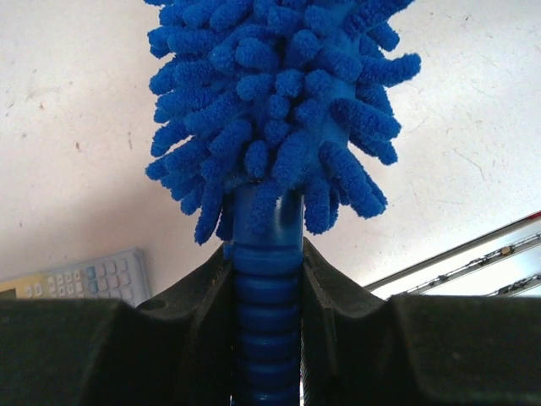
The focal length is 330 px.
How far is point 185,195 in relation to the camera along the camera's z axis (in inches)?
4.81

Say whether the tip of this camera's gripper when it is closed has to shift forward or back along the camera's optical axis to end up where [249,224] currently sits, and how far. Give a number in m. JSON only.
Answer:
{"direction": "back", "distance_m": 0.040}

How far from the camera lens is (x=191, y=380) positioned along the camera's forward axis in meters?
0.061

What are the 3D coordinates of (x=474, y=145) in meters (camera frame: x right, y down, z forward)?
(0.184, -0.052, 0.296)

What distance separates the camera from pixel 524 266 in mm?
280

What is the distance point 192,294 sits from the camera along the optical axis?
8.3cm

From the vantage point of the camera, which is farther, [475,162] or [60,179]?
[60,179]

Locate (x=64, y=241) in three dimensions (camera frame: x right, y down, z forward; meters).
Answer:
(-0.204, 0.038, 0.325)

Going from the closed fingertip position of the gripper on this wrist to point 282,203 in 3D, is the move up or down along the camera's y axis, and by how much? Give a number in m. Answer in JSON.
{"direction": "up", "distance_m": 0.018}

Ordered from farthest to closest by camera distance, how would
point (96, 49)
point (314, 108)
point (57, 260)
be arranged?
point (96, 49) > point (57, 260) > point (314, 108)

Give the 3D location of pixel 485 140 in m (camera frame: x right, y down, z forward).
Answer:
(0.193, -0.056, 0.296)

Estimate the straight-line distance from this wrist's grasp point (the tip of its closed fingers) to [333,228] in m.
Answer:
0.162

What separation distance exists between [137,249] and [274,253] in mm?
235

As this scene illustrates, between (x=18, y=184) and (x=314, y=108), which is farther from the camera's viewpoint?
(x=18, y=184)

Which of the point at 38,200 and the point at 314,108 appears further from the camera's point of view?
the point at 38,200

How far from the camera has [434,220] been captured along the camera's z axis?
29.2 cm

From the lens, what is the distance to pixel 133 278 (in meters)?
0.298

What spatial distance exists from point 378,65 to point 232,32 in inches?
1.87

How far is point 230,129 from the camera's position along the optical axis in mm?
104

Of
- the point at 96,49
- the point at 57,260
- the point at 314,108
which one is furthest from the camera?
the point at 96,49

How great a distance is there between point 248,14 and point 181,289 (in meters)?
0.087

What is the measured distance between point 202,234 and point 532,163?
12.24 inches

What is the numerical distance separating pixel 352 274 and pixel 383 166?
10.2 centimetres

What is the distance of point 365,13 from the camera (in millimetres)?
100

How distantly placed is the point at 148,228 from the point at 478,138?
31.7 centimetres

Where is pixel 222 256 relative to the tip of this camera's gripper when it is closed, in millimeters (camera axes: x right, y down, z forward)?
(-15, 1, -34)

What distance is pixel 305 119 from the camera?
10.1cm
